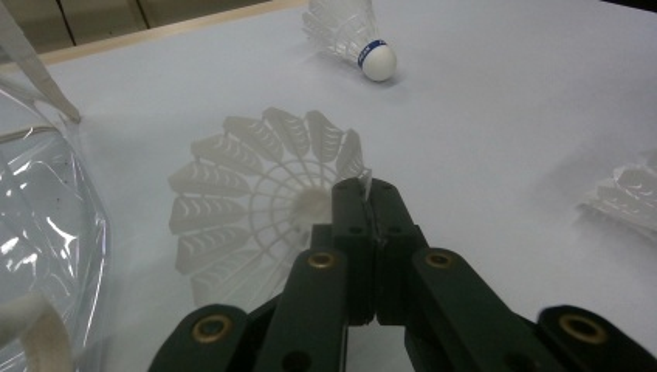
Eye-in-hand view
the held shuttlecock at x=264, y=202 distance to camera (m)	0.14
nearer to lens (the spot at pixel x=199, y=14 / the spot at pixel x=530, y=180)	spot at pixel x=530, y=180
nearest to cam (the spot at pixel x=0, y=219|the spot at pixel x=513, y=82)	spot at pixel x=0, y=219
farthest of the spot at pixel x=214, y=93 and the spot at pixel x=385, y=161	spot at pixel x=214, y=93
